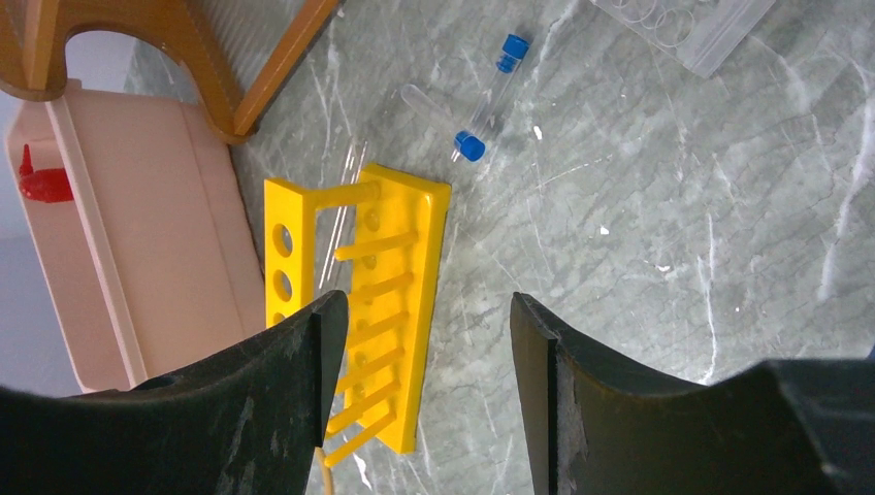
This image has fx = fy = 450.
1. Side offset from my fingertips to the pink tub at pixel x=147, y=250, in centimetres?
25.0 centimeters to the left
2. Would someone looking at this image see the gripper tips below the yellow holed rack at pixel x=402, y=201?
Yes
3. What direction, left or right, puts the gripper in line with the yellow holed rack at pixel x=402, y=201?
Left
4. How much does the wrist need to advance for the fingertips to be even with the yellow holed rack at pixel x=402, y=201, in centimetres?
14.4 centimeters
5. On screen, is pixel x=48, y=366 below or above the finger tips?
Below
